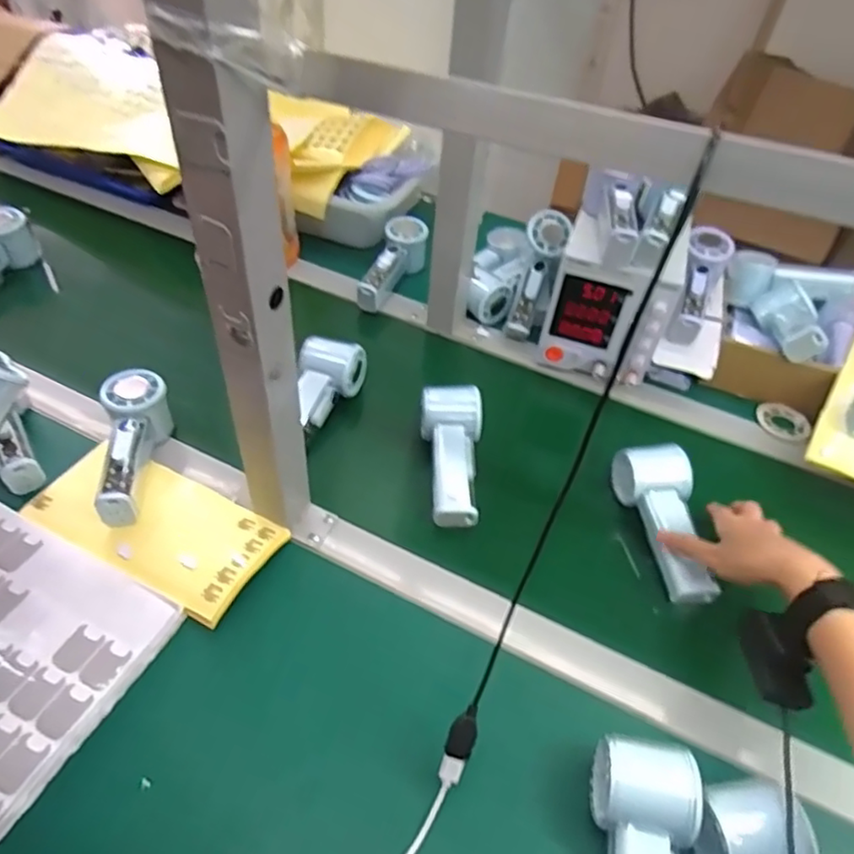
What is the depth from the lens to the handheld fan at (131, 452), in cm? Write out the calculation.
Edges: (136, 368), (130, 525)
Physical size across the line of sight ≈ 14.6 cm
Size in pixels = √((136 - 130)² + (525 - 368)²) = 157 px
Focal length ≈ 610 px
Distance = focal length × physical size / size in pixels = 610 × 14.6 / 157 = 56.7 cm
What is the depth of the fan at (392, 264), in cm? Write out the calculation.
Edges: (416, 217), (370, 313)
Physical size across the line of sight ≈ 14.3 cm
Size in pixels = √((416 - 370)² + (313 - 217)²) = 106 px
Distance = focal length × physical size / size in pixels = 610 × 14.3 / 106 = 82.3 cm
